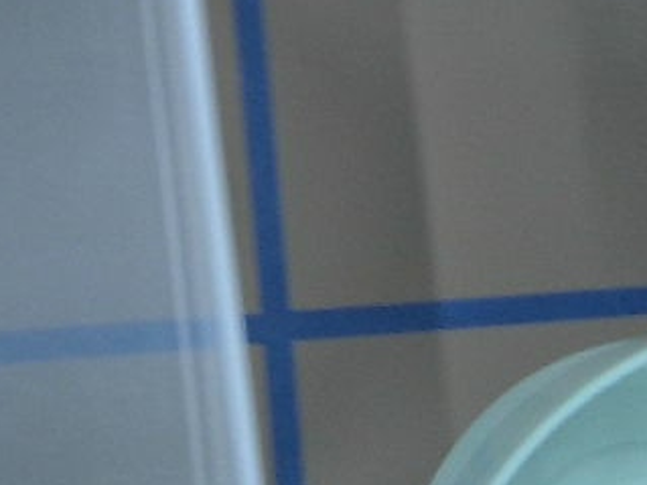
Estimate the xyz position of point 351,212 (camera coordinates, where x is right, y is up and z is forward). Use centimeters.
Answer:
(1.0, 1.0, 31.8)

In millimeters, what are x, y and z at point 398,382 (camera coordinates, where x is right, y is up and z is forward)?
(26, -47, 324)

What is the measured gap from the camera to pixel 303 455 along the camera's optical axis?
32.1 centimetres

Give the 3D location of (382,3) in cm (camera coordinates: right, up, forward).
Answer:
(2.0, 8.1, 31.4)

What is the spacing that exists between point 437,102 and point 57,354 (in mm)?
149

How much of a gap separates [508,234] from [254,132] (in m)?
0.094

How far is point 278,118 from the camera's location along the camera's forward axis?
312 mm

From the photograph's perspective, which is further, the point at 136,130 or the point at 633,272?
the point at 633,272

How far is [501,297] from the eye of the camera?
32.7 cm

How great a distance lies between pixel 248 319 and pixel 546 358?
105 millimetres

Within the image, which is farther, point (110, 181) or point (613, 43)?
point (613, 43)

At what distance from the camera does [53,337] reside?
306 mm

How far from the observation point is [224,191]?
0.311 metres

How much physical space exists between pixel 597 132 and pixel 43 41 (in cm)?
18.9

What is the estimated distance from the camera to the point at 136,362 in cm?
31.0

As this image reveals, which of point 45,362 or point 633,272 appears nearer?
point 45,362

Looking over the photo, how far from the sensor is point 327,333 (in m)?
0.319

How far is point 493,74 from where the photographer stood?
1.053 feet

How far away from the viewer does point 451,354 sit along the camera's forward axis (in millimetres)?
326

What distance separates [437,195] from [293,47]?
0.230 feet

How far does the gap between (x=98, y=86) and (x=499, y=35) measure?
5.36 inches
